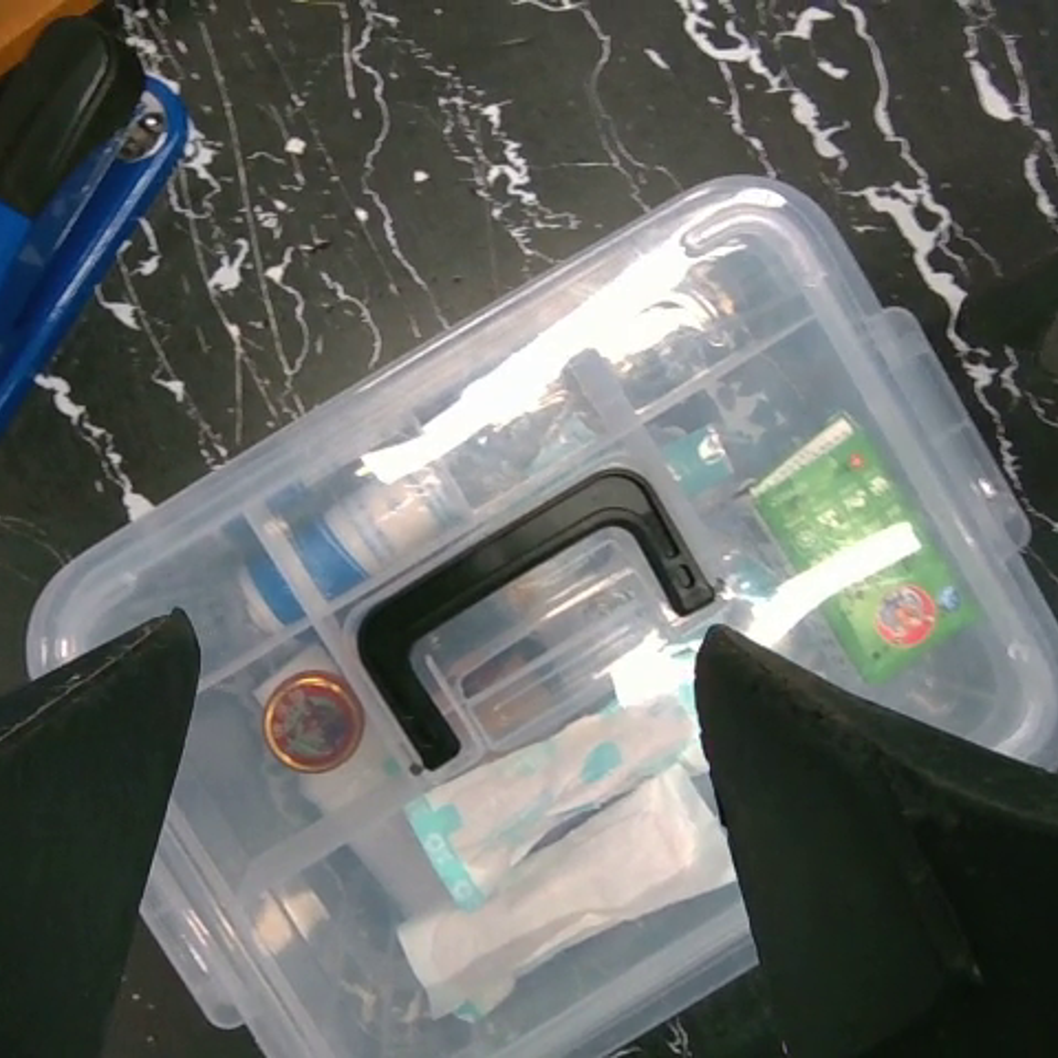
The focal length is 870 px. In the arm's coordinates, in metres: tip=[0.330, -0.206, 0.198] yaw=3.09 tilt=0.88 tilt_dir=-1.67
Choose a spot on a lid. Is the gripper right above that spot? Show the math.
Lid: at (446, 843)
Going straight down, the gripper lands at: (432, 618)
Offset right in the picture ≈ 0.005 m
Offset up in the picture ≈ -0.059 m
Picture right, in the arm's axes = (cos(yaw), sin(yaw)) = (cos(3.09), sin(3.09)) = (-0.999, 0.052)
Picture up, in the arm's axes = (-sin(yaw), cos(yaw)) = (-0.052, -0.999)
Move = offset right * picture right + offset up * picture up = 0.005 * (-0.999, 0.052) + (-0.059) * (-0.052, -0.999) = (-0.002, 0.059) m
New position = tip + move = (0.330, -0.206) + (-0.002, 0.059) = (0.328, -0.147) m
Distance to move = sqrt((-0.002)^2 + 0.059^2) = 0.059 m
Lined up (within 0.02 m)? 0.059 >= 0.02, so no
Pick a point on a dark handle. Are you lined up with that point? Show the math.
Dark handle: at (616, 497)
Going straight down, the gripper lands at: (432, 618)
Offset right in the picture ≈ 0.043 m
Offset up in the picture ≈ 0.028 m
Picture right, in the arm's axes = (cos(yaw), sin(yaw)) = (cos(3.09), sin(3.09)) = (-0.999, 0.052)
Picture up, in the arm's axes = (-sin(yaw), cos(yaw)) = (-0.052, -0.999)
Move = offset right * picture right + offset up * picture up = 0.043 * (-0.999, 0.052) + 0.028 * (-0.052, -0.999) = (-0.044, -0.026) m
New position = tip + move = (0.330, -0.206) + (-0.044, -0.026) = (0.286, -0.232) m
Distance to move = sqrt((-0.044)^2 + (-0.026)^2) = 0.051 m
Lined up (within 0.02 m)? 0.051 >= 0.02, so no
